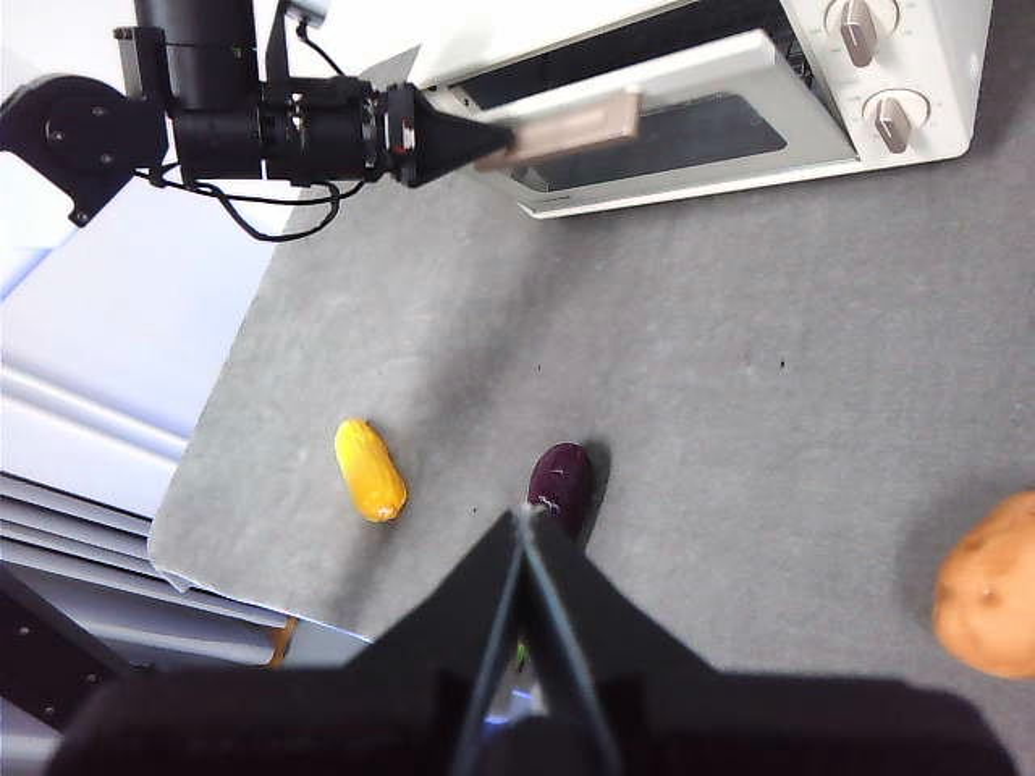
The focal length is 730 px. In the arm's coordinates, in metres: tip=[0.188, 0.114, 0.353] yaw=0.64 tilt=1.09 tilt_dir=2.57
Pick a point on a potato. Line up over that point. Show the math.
Potato: at (988, 590)
Where the gripper would land: (902, 763)
Error right in the picture: about 0.063 m
Error up in the picture: about 0.060 m
Picture right, in the arm's axes = (cos(yaw), sin(yaw)) = (cos(0.64), sin(0.64)) = (0.802, 0.597)
Picture up, in the arm's axes = (-sin(yaw), cos(yaw)) = (-0.597, 0.802)
Move = error right * picture right + error up * picture up = 0.063 * (0.802, 0.597) + 0.060 * (-0.597, 0.802) = (0.015, 0.086) m
Target = tip + move = (0.188, 0.114) + (0.015, 0.086) = (0.203, 0.200) m
Length of the move = sqrt(0.015^2 + 0.086^2) = 0.087 m
Lined up before moving (within 0.02 m)? 0.087 >= 0.02, so no
